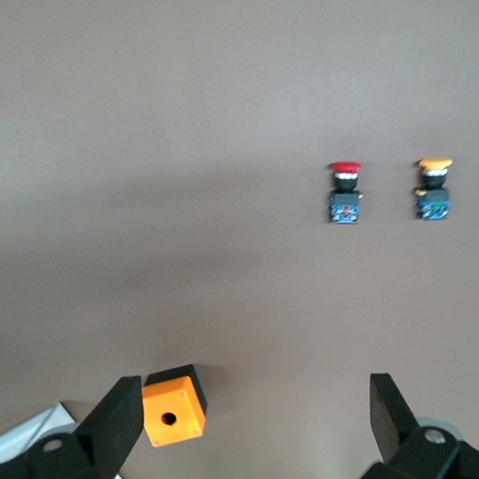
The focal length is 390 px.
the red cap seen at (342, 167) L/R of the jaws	right
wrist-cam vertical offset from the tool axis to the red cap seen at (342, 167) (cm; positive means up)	+11.4
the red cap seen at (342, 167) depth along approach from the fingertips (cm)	33.7
